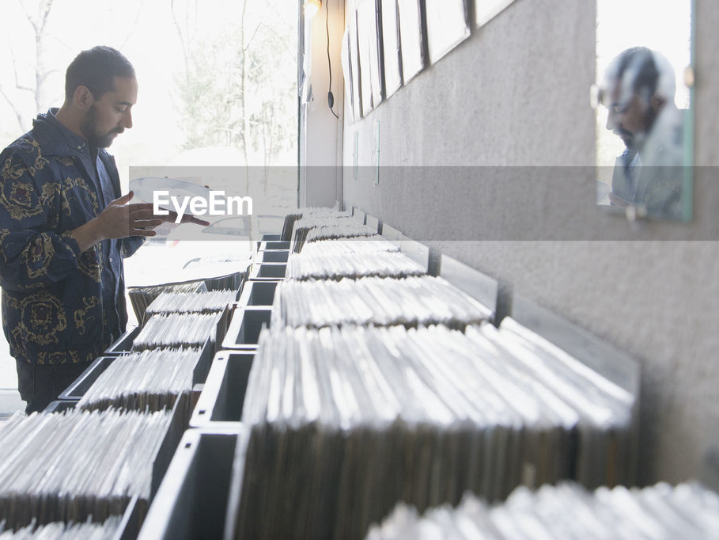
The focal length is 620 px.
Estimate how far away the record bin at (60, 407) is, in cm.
96.2
